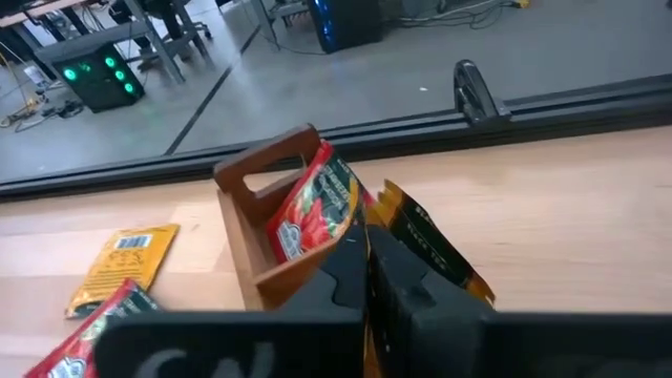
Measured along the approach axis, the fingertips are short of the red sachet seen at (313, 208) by 0.085 metres.
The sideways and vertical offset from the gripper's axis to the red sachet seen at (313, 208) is 0.023 metres left and 0.024 metres down.
